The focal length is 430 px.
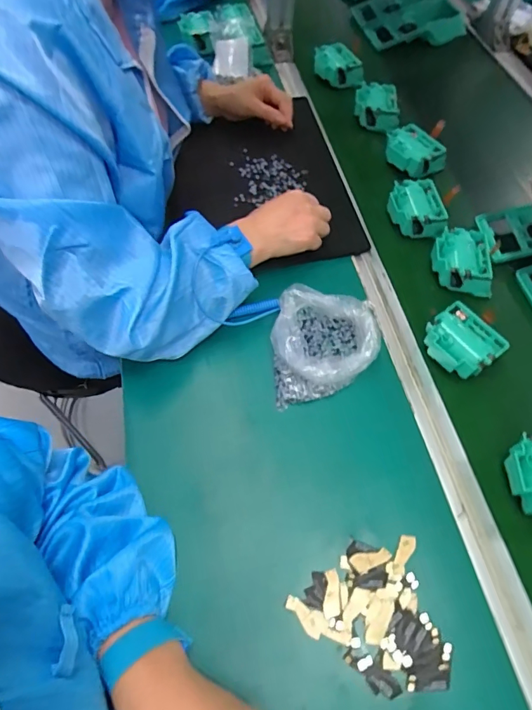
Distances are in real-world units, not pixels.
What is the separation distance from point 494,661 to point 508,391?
267mm

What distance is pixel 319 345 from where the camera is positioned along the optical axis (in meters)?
0.491

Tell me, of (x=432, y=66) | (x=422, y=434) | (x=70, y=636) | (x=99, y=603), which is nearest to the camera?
(x=70, y=636)

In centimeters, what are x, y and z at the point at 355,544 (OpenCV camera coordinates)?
(8.1, 17.2, 39.2)

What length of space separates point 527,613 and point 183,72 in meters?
0.774

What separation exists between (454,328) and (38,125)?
43.4 centimetres

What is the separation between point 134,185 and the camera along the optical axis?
0.421m

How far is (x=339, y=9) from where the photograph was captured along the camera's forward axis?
94.9 cm

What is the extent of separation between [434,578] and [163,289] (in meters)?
0.359

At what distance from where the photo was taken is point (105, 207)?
371 mm

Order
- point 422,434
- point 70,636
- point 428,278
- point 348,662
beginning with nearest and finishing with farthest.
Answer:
1. point 70,636
2. point 348,662
3. point 422,434
4. point 428,278

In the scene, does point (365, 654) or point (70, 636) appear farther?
point (365, 654)

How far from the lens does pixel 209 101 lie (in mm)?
647

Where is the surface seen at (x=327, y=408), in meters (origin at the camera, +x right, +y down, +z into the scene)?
(0.068, 0.059, 0.472)

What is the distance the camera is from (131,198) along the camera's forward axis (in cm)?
42.7

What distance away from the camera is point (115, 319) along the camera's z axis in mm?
397

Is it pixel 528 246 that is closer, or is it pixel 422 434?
pixel 422 434

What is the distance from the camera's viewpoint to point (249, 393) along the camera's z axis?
48.1 cm

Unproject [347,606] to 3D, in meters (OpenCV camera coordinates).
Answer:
(0.069, 0.214, 0.367)

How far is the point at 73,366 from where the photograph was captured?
60.9cm

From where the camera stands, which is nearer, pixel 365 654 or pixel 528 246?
pixel 365 654

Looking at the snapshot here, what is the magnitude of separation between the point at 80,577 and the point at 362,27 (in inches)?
43.55

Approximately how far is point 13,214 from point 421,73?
90.5 cm
